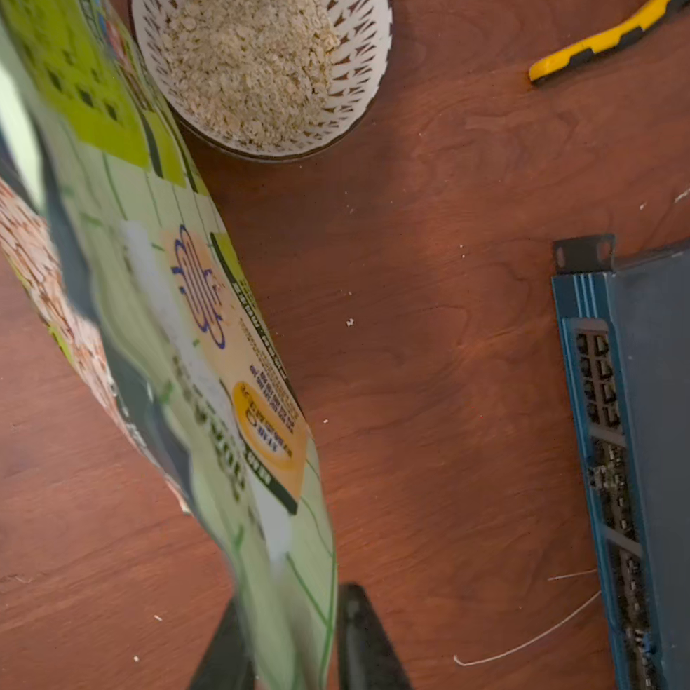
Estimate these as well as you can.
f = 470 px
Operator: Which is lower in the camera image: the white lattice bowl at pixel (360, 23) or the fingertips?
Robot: The fingertips.
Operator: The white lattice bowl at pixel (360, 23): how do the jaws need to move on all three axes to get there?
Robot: Right by 26 mm, up by 117 mm, forward by 209 mm.
